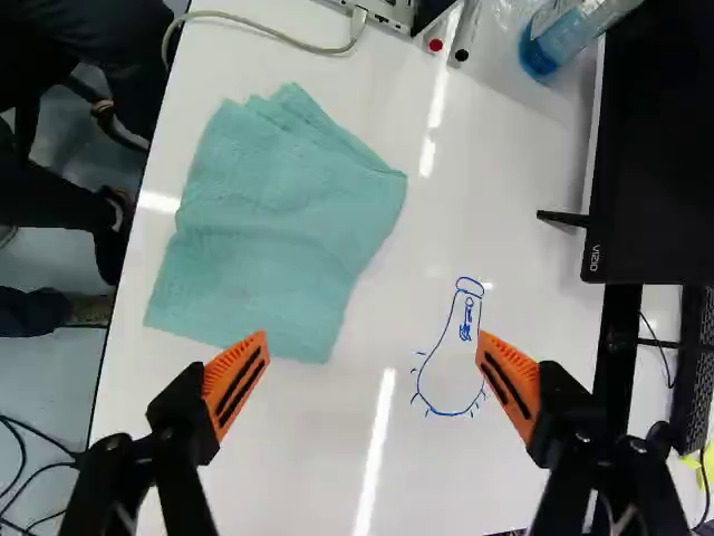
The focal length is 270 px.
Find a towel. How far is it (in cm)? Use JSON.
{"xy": [279, 222], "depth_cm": 24.2}
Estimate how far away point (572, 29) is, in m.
0.302
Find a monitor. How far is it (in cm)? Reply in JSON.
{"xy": [658, 145], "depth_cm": 27.7}
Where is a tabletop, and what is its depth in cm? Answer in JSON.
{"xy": [324, 446], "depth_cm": 27.4}
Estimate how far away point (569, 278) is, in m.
0.380
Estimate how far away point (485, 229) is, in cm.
34.1
